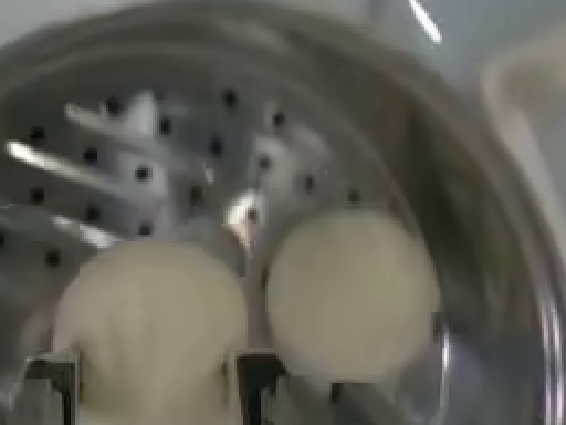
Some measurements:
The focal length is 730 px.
Input: Say whether the cream-white baozi seen at [149, 315] is located less than 460 mm from the camera that shot this.
Output: yes
Input: Which is at less depth: the surface at [525, 74] or the surface at [525, 401]?
Output: the surface at [525, 401]
Input: How far away from the viewer does the surface at [390, 111] sit in millimeters?
Output: approximately 326 mm
Input: Please report the distance between the lens and the surface at [36, 94]. Give it in millimeters.
Output: approximately 292 mm
Input: How much is the distance from the surface at [149, 122] to the cream-white baozi seen at [149, 315] in millimeters?
Output: approximately 108 mm
Input: Can you tell how far the surface at [149, 122] is from the camera in millimeters?
Output: approximately 316 mm
Input: depth of the surface at [222, 235]
Give it in millimeters.
Output: approximately 332 mm
